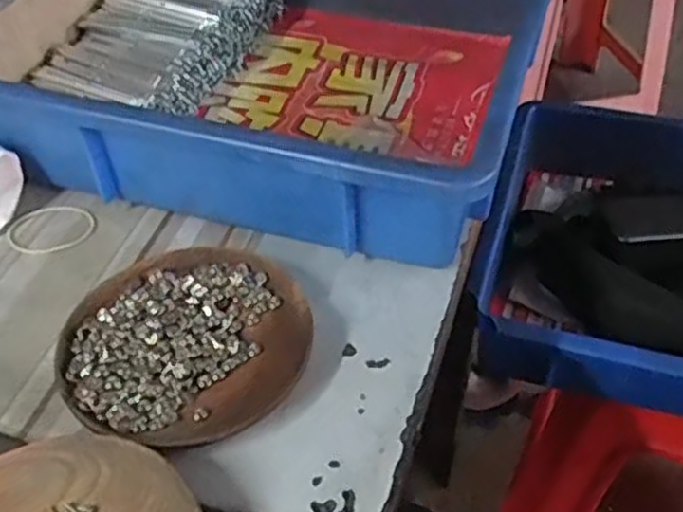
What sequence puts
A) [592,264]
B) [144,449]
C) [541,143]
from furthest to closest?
[541,143], [592,264], [144,449]

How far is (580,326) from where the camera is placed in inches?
22.51

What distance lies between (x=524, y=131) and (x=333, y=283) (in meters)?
0.35

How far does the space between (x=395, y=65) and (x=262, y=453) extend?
324mm

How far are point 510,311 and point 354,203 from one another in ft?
0.89

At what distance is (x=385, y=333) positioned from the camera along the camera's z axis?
370mm

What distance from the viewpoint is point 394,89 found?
0.52 metres

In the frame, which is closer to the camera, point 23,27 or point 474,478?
point 23,27

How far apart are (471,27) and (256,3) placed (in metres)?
0.17

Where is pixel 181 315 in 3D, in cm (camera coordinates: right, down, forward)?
(-7.8, 2.9, 36.4)

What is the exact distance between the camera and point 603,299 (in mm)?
553

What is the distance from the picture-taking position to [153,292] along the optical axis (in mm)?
371

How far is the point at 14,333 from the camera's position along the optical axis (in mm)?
376

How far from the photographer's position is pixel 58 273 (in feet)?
1.34

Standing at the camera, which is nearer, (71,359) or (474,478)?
(71,359)

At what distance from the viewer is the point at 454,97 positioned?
51.5 centimetres

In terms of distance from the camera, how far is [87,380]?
330 mm

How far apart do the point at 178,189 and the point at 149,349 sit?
10.9 centimetres

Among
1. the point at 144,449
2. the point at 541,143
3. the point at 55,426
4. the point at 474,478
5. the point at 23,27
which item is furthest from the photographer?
the point at 474,478

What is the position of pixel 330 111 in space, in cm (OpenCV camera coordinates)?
(-0.7, -10.0, 50.8)

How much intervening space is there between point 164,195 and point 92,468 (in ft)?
0.56

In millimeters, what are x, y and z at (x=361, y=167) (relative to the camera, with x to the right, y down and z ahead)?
(10, -42, 343)

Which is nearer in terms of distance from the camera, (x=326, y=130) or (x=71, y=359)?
(x=71, y=359)
